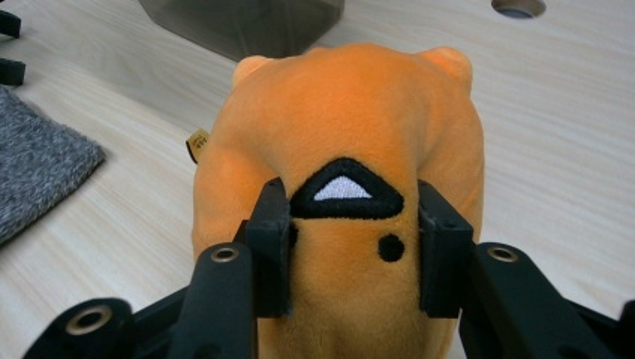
<question>Taking the orange plush toy at pixel (345, 142) as the closer one, how much farther is the spot at (577, 281)?
(A) 0.047 meters (B) 0.032 meters (C) 0.101 meters (D) 0.069 meters</question>
<answer>C</answer>
<question>How much further from the lens than the spot at (586, 246) is the spot at (553, 168)?
(A) 0.015 meters (B) 0.030 meters (C) 0.058 meters (D) 0.008 meters</question>
<answer>B</answer>
<question>Range to the spot at (178, 232)?
(A) 0.118 meters (B) 0.215 meters (C) 0.065 meters</question>
<answer>B</answer>
<question>Which sits in front relative to the camera, the spot at (541, 243) or the spot at (238, 171)?
(A) the spot at (238, 171) (B) the spot at (541, 243)</question>
<answer>A</answer>
<question>Camera-to-spot at (268, 210) range?
(A) 0.035 meters (B) 0.076 meters</question>
<answer>B</answer>
<question>If you stretched a string from the orange plush toy at pixel (345, 142) straight to the spot at (238, 171), how long would it be?
(A) 0.022 meters (B) 0.063 meters (C) 0.037 meters</question>
<answer>C</answer>
<question>Measure how far the spot at (577, 281) and the spot at (541, 243) are from each other.
(A) 0.055 meters (B) 0.026 meters</question>
<answer>B</answer>
